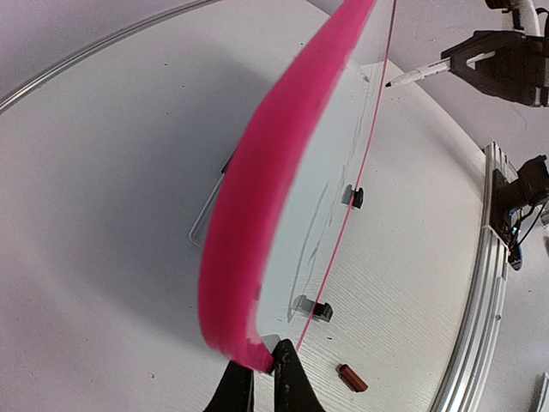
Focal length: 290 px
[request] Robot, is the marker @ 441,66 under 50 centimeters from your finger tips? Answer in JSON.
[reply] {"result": true}
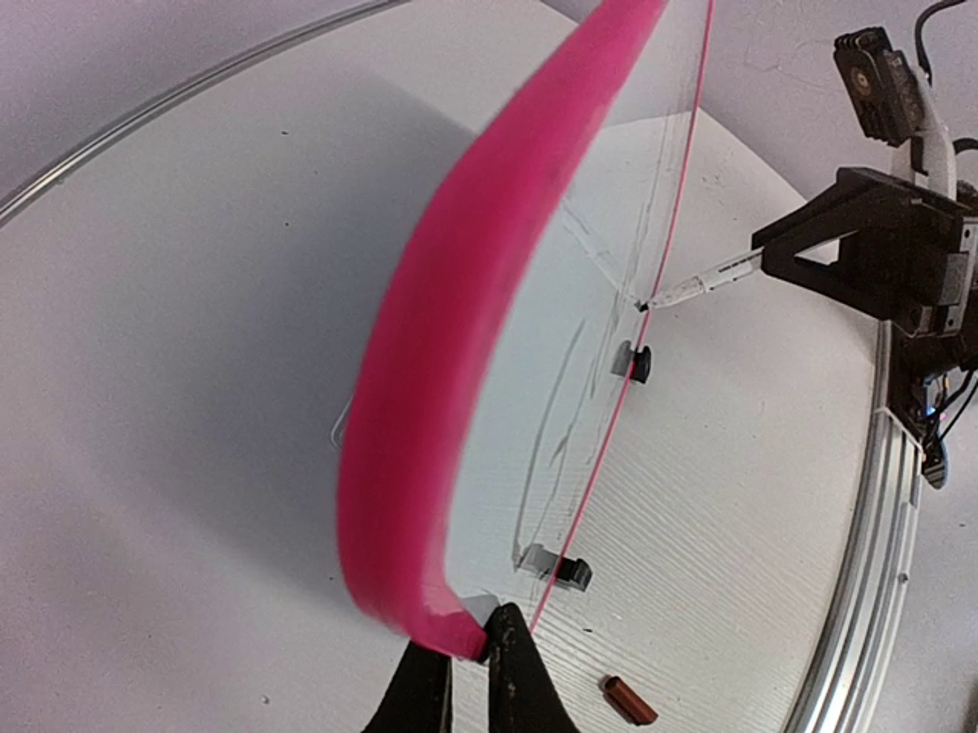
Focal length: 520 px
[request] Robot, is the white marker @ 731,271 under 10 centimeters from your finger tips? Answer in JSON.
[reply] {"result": false}
